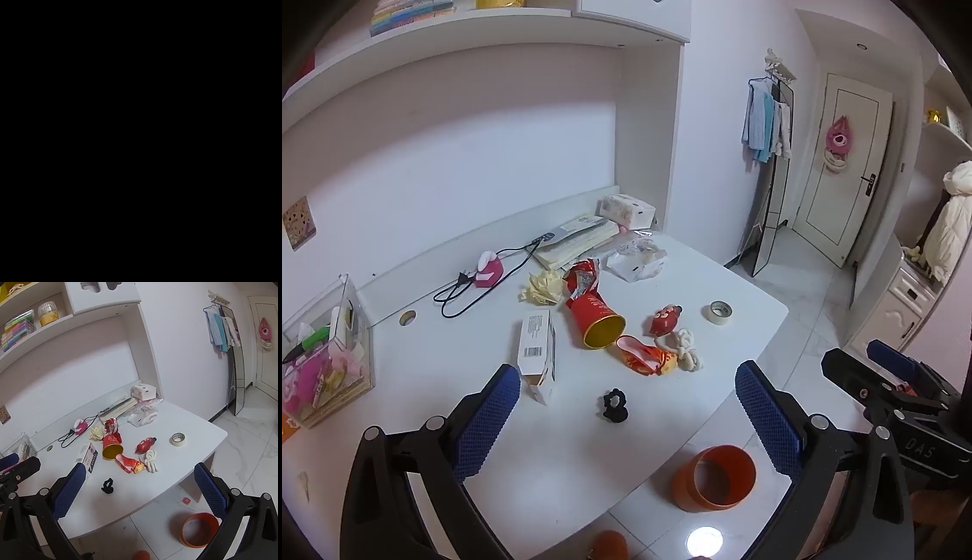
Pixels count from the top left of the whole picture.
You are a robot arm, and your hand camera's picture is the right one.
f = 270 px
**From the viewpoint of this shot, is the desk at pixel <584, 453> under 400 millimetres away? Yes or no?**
yes

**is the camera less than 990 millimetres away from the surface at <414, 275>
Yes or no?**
yes

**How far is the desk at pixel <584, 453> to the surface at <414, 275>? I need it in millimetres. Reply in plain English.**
From the desk at pixel <584, 453> to the surface at <414, 275> it is 517 millimetres.

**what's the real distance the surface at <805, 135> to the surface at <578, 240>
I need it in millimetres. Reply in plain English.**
The direct distance between the surface at <805, 135> and the surface at <578, 240> works out to 2702 millimetres.

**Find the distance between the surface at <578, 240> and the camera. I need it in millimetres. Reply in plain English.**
From the viewpoint of this photo, the surface at <578, 240> is 609 millimetres away.

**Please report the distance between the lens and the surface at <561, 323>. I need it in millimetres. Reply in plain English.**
The surface at <561, 323> is at a depth of 469 millimetres.

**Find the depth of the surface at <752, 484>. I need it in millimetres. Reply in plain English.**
The surface at <752, 484> lies at roughly 588 millimetres from the camera.

